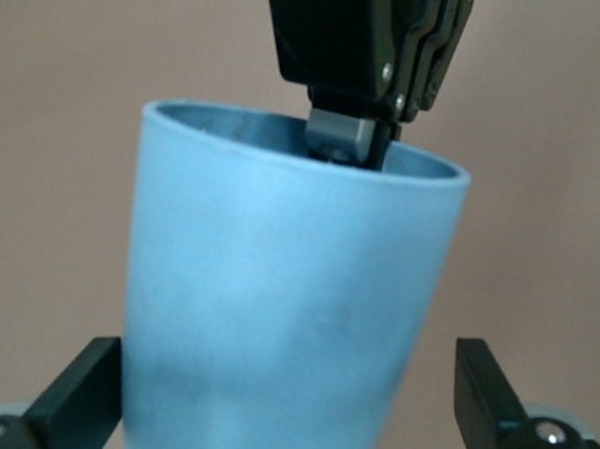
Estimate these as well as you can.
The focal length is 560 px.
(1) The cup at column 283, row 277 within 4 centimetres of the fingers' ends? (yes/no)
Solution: No.
